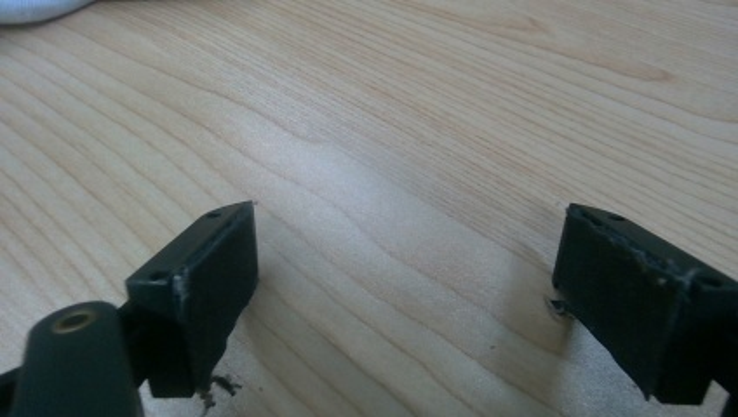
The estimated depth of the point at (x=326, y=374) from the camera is 3.6 inches.
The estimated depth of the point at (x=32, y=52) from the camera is 5.7 inches.
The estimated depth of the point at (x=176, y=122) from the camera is 5.0 inches.
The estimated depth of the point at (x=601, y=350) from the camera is 3.7 inches.
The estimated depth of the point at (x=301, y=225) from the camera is 4.3 inches.
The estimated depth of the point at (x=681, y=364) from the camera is 2.4 inches.
